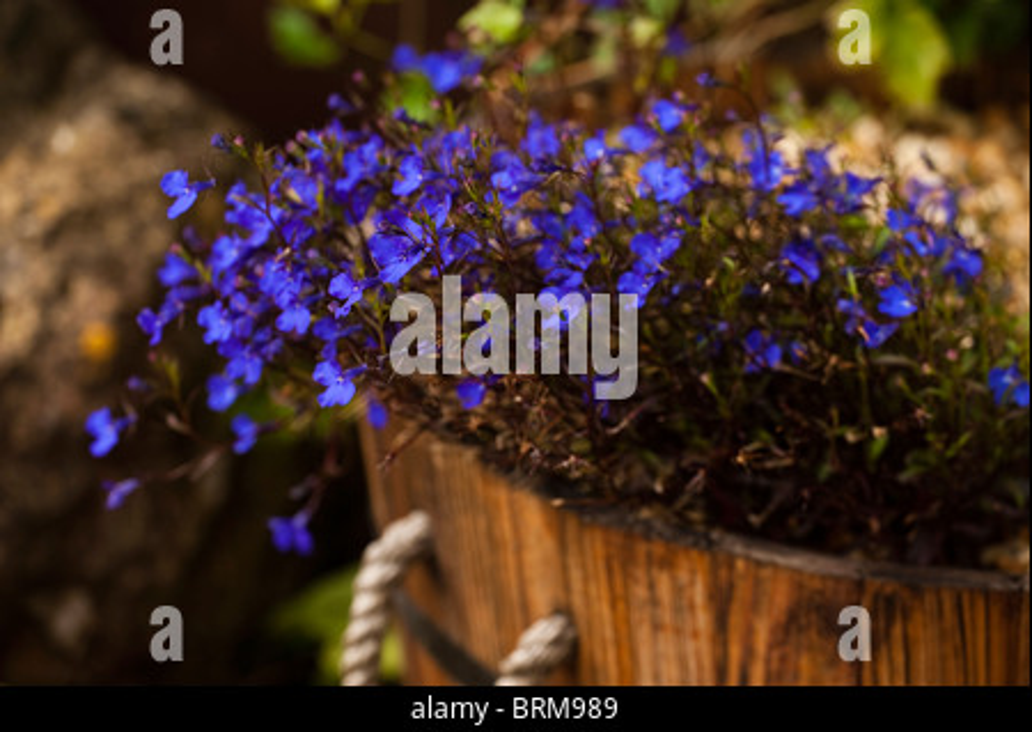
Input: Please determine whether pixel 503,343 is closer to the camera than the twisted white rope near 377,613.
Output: Yes
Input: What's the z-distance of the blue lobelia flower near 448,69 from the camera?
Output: Roughly 558 mm
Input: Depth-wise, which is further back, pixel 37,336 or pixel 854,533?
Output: Pixel 37,336
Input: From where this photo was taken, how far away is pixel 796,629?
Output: Roughly 486 mm
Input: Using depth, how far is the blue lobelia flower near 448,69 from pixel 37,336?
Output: Roughly 243 mm
